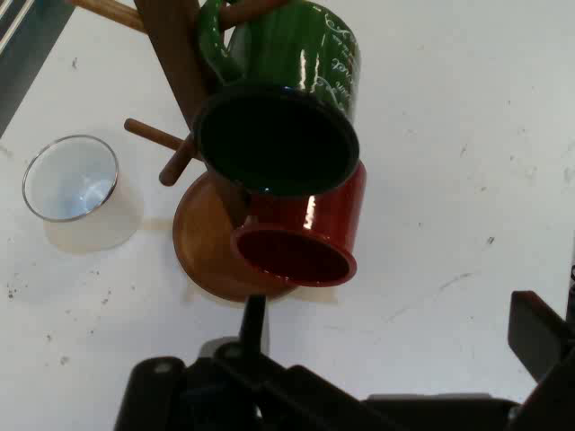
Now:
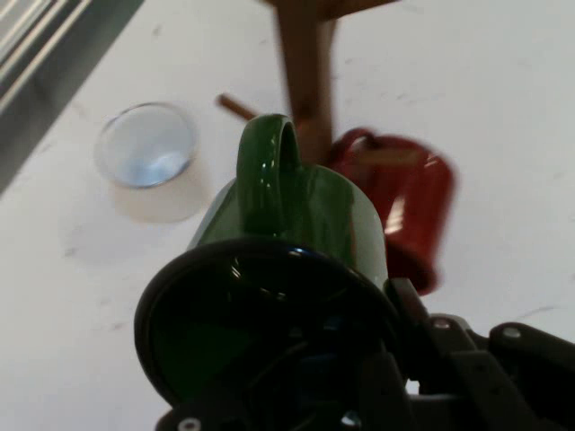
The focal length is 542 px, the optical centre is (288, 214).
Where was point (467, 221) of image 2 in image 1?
[389, 207]
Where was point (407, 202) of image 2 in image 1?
[319, 198]
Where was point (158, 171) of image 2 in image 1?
[89, 201]
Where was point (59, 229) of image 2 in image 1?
out of view
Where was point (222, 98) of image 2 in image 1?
[128, 123]
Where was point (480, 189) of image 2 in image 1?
[397, 175]
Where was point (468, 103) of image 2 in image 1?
[377, 96]
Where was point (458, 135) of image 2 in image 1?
[372, 127]
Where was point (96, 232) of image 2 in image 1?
[35, 269]
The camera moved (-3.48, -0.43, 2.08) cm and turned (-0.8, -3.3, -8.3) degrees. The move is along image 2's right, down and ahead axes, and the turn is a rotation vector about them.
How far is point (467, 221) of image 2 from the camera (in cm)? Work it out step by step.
Same point in image 1: (389, 207)
Lens distortion: small
Without the rotation = (389, 207) rotated by (0.8, 3.3, 8.3) degrees = (422, 216)
Disparity in x = 422 − 467 = -45 px
Pixels from centre = 422 − 288 = 134 px
Depth = (focal length × move right − pixels from centre × move ahead) / disparity = (542 × (-3.48) − 134 × 2.08) / (-45) = (-1886.16 − 278.72) / (-45) = -2164.88 / (-45) = 48.1 cm
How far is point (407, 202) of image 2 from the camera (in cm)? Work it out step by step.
Same point in image 1: (319, 198)
Lens distortion: small
Without the rotation = (319, 198) rotated by (0.8, 3.3, 8.3) degrees = (353, 197)
Disparity in x = 353 − 407 = -54 px
Pixels from centre = 353 − 288 = 65 px
Depth = (focal length × move right − pixels from centre × move ahead) / disparity = (542 × (-3.48) − 65 × 2.08) / (-54) = (-1886.16 − 135.2) / (-54) = -2021.36 / (-54) = 37.4 cm
